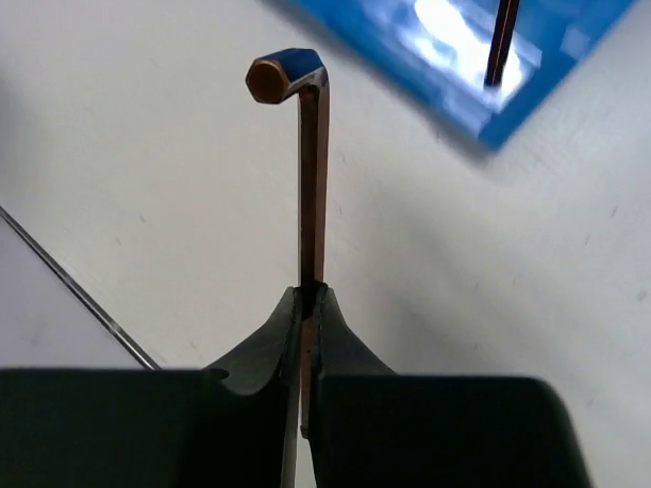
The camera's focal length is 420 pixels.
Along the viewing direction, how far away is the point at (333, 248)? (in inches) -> 11.6in
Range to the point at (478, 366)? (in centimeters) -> 27.6cm
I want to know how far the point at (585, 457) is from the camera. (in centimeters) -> 26.4cm
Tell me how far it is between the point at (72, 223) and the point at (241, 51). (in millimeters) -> 220mm
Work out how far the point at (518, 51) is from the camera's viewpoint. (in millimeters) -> 234mm
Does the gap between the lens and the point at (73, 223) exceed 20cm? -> yes
